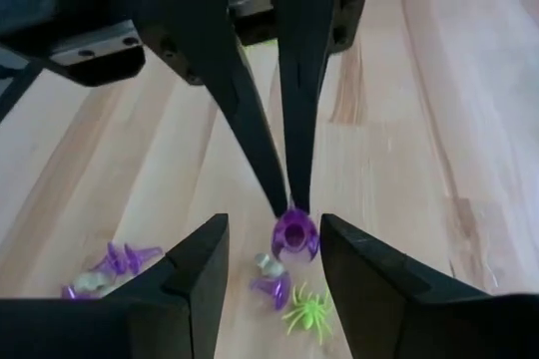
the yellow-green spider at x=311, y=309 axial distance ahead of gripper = 5.3cm
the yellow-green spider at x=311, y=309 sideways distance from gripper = 2.4cm right
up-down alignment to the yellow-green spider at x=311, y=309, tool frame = 8.3cm down
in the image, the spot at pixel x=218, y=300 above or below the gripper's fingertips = below
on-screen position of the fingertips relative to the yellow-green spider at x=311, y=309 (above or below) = above
